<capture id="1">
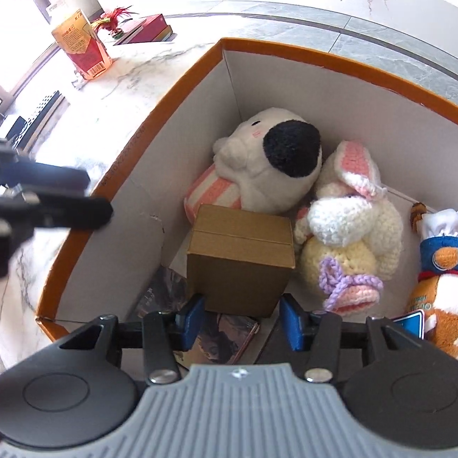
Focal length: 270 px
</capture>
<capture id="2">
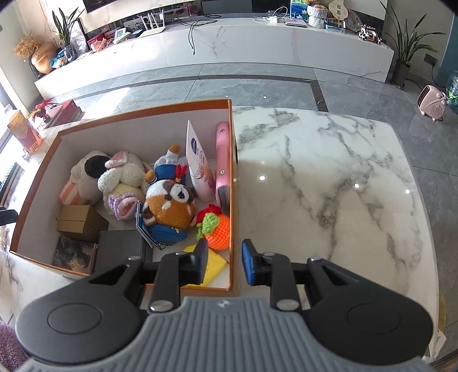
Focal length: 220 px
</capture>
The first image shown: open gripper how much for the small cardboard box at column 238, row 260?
About 44 millimeters.

